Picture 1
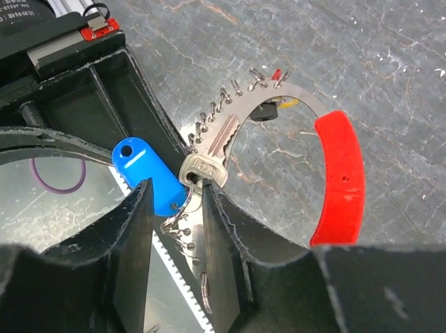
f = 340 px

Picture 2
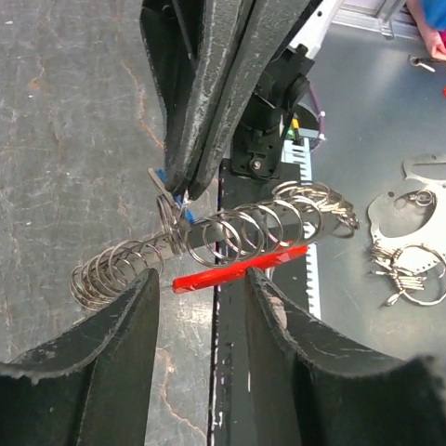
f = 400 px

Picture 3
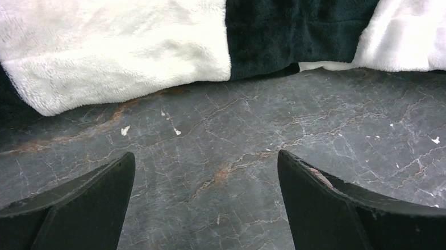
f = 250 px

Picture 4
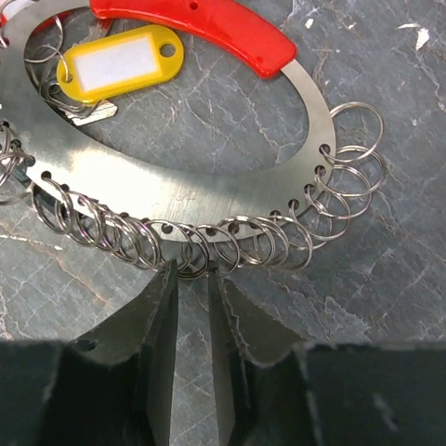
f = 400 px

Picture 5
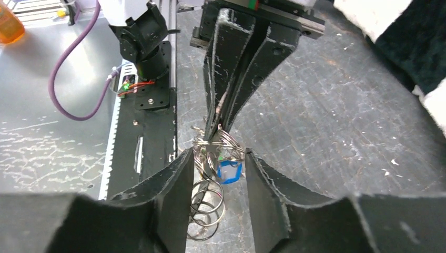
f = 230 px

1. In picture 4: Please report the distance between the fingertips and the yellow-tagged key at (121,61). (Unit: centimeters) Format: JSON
{"value_cm": 8.2}
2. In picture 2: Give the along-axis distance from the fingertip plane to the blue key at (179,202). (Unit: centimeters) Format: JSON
{"value_cm": 0.8}
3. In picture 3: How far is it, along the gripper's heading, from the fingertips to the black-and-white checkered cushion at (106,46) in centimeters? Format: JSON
{"value_cm": 5.9}
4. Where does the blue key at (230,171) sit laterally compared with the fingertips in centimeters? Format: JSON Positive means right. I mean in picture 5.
{"right_cm": 0.9}
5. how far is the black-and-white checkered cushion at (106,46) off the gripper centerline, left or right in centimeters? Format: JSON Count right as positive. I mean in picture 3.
{"right_cm": -6.3}
